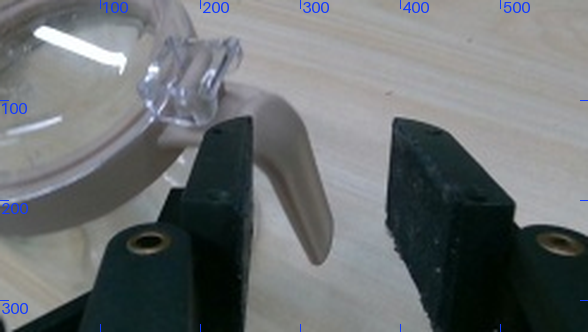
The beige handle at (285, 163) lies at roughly 10.9 centimeters from the camera.
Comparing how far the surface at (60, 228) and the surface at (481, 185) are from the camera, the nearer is the surface at (481, 185).
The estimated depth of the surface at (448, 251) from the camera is 7.7 centimeters.
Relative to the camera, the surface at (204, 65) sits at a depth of 11.8 centimeters.
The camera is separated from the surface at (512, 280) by 7.4 centimeters.
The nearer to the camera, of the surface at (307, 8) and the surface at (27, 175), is the surface at (27, 175).
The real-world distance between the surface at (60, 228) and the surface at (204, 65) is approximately 5.1 centimeters.
